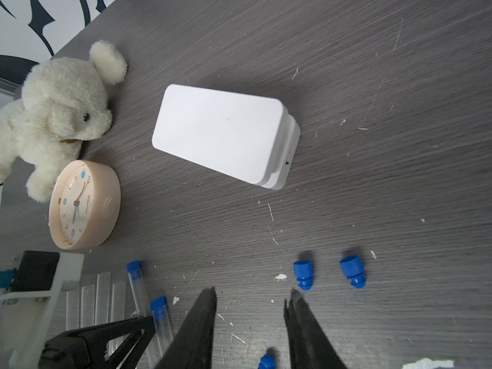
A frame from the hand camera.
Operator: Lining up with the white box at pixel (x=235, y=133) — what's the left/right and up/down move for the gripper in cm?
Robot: left by 2.1 cm; up by 3.3 cm
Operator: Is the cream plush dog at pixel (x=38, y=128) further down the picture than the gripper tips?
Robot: no
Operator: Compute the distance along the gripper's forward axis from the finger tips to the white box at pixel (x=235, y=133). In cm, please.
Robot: 12.0 cm
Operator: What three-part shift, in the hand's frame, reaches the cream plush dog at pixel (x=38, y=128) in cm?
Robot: left by 29.0 cm; up by 1.0 cm; forward by 21.7 cm
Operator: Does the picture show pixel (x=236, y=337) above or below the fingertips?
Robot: below
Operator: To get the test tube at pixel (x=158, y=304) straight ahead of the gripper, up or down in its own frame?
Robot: down
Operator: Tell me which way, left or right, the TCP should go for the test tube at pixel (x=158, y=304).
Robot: left
